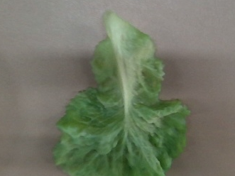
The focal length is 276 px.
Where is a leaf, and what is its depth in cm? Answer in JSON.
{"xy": [122, 123], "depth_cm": 24.1}
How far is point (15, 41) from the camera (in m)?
0.241
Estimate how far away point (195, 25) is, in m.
0.239
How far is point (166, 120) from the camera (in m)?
0.249
